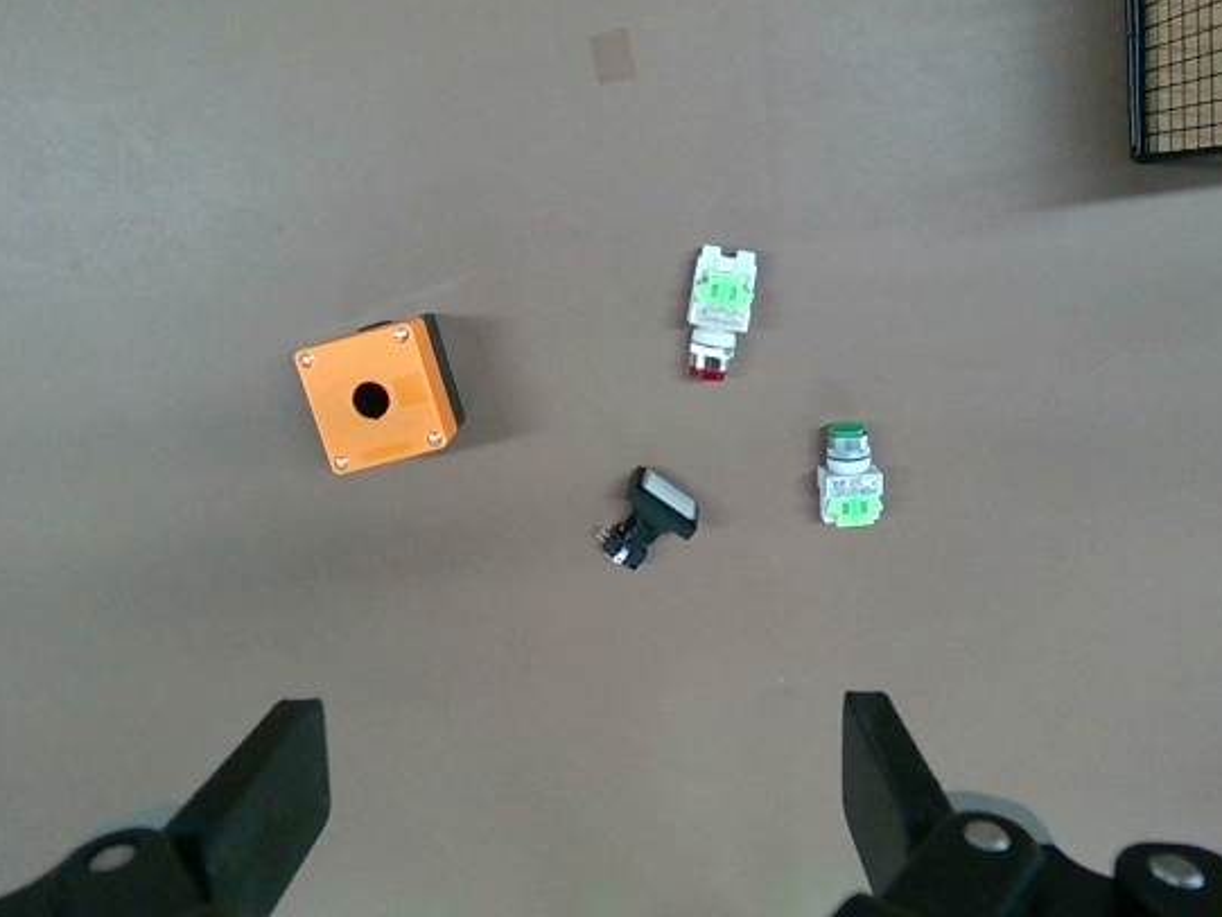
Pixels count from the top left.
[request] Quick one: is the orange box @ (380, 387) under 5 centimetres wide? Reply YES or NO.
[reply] NO
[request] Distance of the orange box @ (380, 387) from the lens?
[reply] Maybe 514 millimetres.
